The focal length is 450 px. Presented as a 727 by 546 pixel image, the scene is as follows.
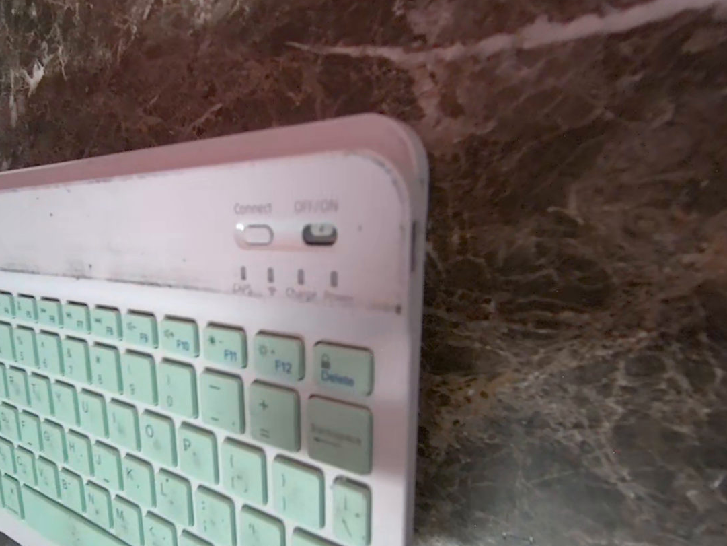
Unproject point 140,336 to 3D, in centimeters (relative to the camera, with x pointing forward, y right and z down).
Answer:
(12.7, -6.8, 1.8)

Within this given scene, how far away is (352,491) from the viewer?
101 millimetres

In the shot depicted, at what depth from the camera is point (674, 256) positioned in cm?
12.5

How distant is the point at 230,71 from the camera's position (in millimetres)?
175

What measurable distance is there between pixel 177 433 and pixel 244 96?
0.117 m

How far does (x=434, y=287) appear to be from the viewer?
0.485 feet

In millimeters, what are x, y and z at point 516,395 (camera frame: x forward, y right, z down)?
(140, 44, 34)

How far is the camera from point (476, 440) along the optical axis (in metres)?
0.145

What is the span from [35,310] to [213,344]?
0.287ft

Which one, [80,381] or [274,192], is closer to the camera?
[274,192]

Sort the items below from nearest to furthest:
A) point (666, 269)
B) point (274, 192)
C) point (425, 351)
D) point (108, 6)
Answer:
point (274, 192)
point (666, 269)
point (425, 351)
point (108, 6)

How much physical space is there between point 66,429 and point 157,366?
60 mm

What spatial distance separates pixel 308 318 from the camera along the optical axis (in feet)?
0.340

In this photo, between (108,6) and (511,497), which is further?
(108,6)

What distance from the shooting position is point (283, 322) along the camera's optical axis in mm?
107

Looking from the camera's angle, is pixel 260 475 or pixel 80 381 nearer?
pixel 260 475

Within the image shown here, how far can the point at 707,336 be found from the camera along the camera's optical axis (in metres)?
0.123

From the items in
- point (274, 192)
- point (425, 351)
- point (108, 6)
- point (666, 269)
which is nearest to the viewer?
point (274, 192)

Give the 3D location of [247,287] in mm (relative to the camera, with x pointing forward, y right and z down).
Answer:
(110, -29, 4)

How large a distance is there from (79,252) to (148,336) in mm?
38

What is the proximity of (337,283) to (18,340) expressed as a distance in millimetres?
143

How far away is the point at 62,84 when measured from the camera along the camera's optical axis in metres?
0.217
